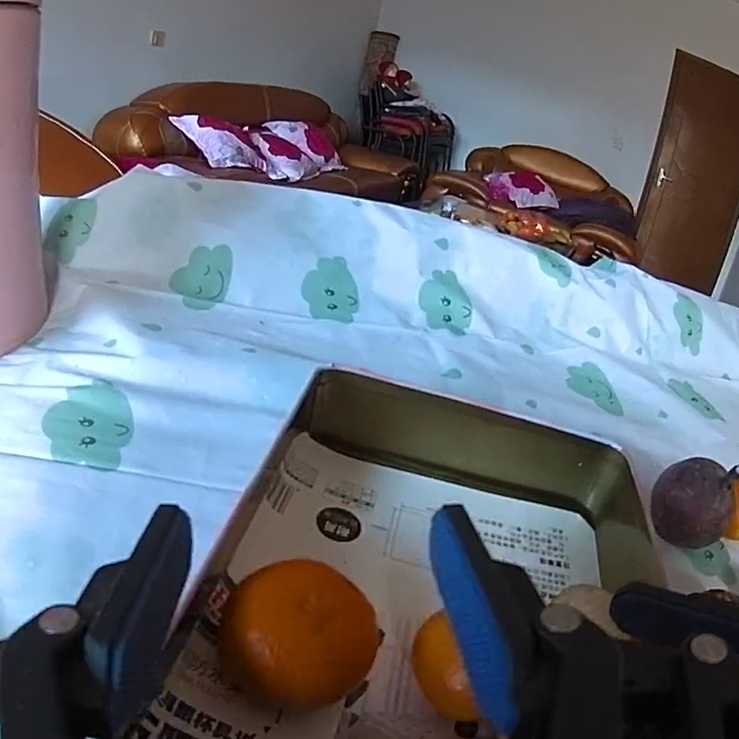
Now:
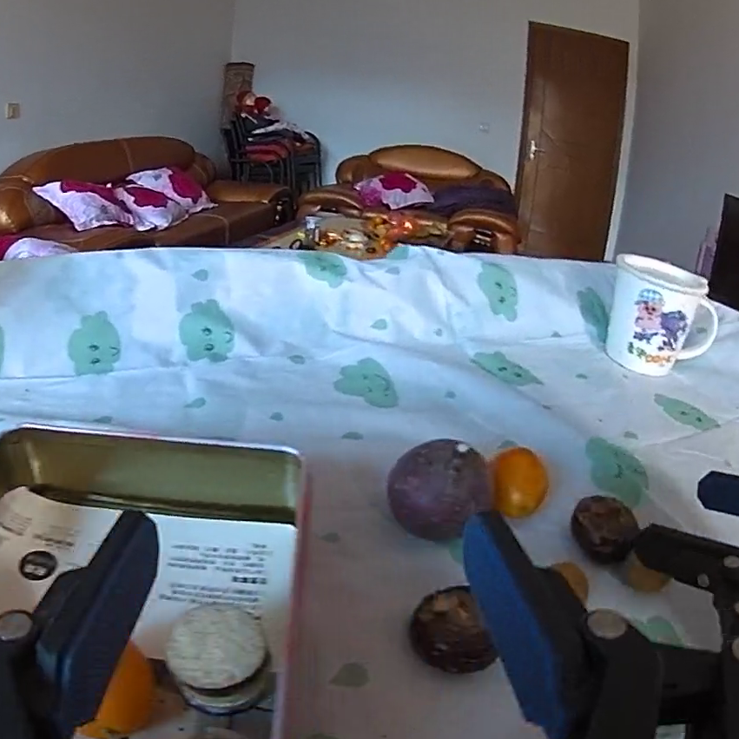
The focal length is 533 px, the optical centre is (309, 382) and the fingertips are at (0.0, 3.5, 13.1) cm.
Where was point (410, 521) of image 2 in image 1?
[673, 526]
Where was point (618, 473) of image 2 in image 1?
out of view
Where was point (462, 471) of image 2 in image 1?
[727, 491]
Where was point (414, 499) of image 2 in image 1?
[687, 508]
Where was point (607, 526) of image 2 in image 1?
out of view
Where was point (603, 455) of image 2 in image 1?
out of view
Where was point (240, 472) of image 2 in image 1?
[555, 456]
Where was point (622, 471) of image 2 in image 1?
out of view
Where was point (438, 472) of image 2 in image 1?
[711, 488]
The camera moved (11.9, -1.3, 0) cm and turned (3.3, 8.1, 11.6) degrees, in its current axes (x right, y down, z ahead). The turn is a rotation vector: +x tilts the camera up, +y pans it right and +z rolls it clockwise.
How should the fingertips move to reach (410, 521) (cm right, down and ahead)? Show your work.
Same point in image 1: (673, 526)
Lens distortion: too large to triangulate
Estimated depth ≈ 23.3 cm
Right of the camera ≈ 4.6 cm
Down from the camera ≈ 6.3 cm
Offset = (right, down, depth) - fingertips = (4.6, 6.3, 23.3) - (0.0, 3.5, 13.1) = (4.6, 2.8, 10.2) cm
Would closing now pinch that exact spot? no
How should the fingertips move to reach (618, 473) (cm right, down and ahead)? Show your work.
Same point in image 1: out of view, so can't triangulate
Estimated depth ≈ 27.9 cm
Right of the camera ≈ 18.7 cm
Down from the camera ≈ 5.5 cm
Offset = (right, down, depth) - fingertips = (18.7, 5.5, 27.9) - (0.0, 3.5, 13.1) = (18.7, 2.0, 14.8) cm
Would closing now pinch that exact spot? no
